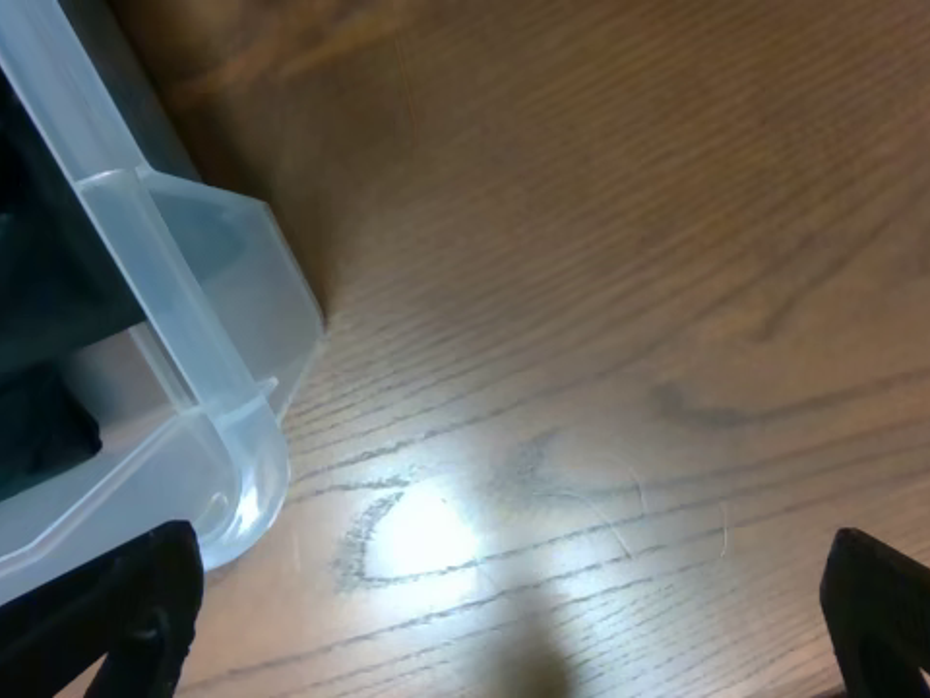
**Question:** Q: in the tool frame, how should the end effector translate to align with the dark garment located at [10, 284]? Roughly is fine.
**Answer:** left: 0.16 meters and up: 0.01 meters

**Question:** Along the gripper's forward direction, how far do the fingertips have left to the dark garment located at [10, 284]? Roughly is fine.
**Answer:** 0.11 meters

